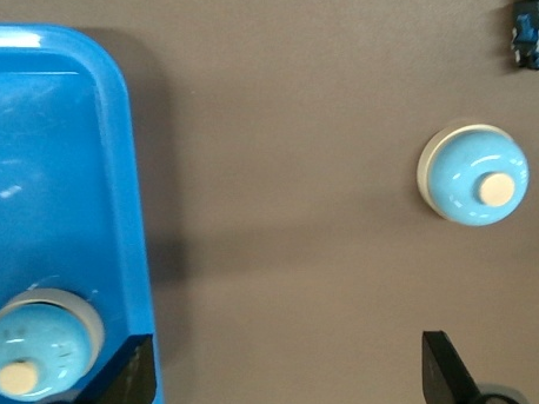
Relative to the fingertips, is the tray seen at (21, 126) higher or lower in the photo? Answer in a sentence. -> The tray seen at (21, 126) is higher in the photo.
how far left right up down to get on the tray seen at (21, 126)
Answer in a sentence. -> Move the gripper 15.6 centimeters left and 7.6 centimeters up.
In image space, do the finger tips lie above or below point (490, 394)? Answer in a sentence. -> The finger tips appear above point (490, 394) in the image.
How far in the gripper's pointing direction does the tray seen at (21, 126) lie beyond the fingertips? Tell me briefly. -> About 10.2 centimeters, forward only.
